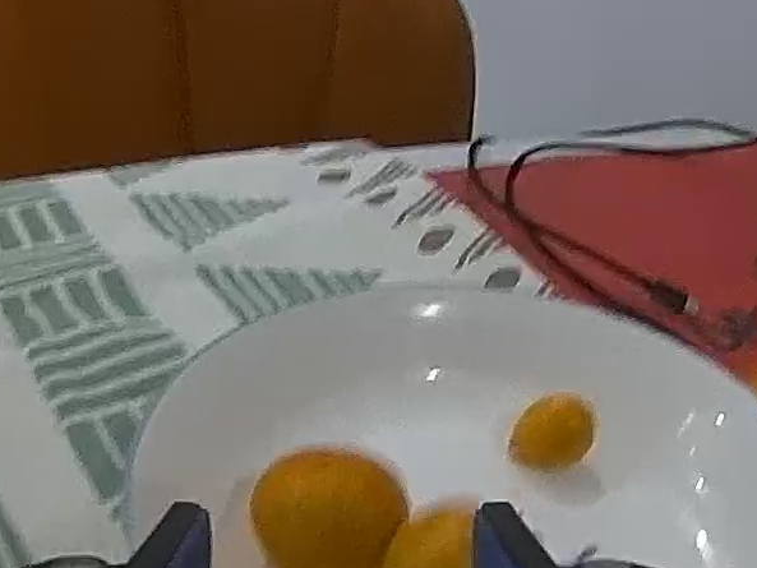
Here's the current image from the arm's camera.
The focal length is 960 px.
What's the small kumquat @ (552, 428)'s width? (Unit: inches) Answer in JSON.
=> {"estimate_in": 1.1}
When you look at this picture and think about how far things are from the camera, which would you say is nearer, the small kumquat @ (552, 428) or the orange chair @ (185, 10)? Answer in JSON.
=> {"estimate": "small kumquat"}
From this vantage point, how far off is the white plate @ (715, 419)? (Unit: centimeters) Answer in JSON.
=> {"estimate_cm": 29.5}
